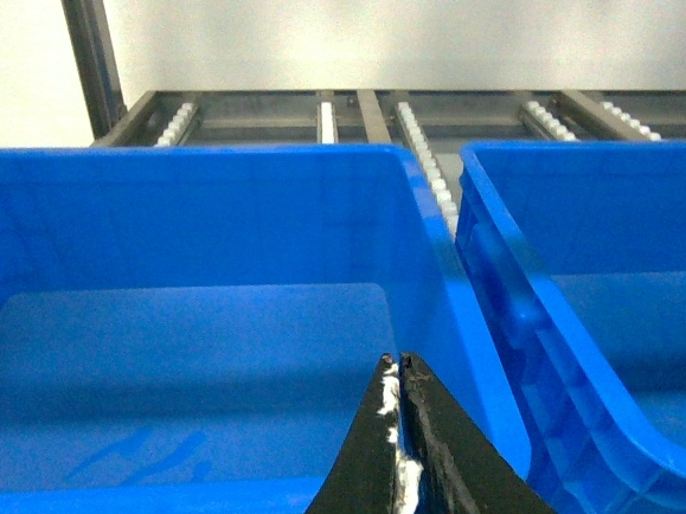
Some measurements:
Prompt: Give me the range from the camera to the surface at 565,122.
Response: Around 40.6 inches.

Prompt: How much distance lies between the surface at 219,348 and the surface at 505,252, point to point?
Response: Around 10.7 inches.

Prompt: What depth would a depth sensor at the camera report for the surface at 251,315?
Response: Around 18.8 inches.

Prompt: Along the viewing direction, how far away is the surface at 486,470?
Response: Around 2.6 inches.

Prompt: Please tell me the depth of the surface at 504,418 as seen from the camera.
Response: Around 8.0 inches.

Prompt: Depth of the surface at 505,252 from the viewer?
Response: Around 12.5 inches.

Prompt: is the camera less than 9.1 inches away from the surface at 219,348
(Y/N)
Response: N.

